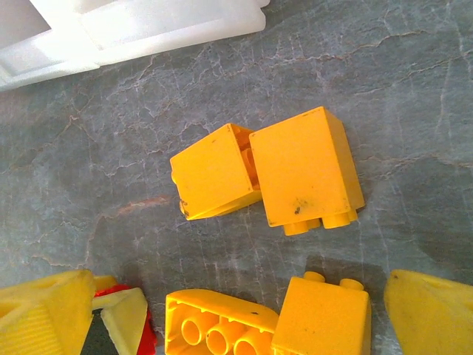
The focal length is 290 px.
On a mirror-reversed display of this view, which side of the yellow lego at (307, 177) would the yellow-orange lego at (214, 177) show up on, right or left?
A: left
B: right
B
If the arm picks up objects in order from the right of the image to the left, which does it grab first, the yellow lego at (307, 177) or the yellow-orange lego at (214, 177)?
A: the yellow lego
B: the yellow-orange lego
A
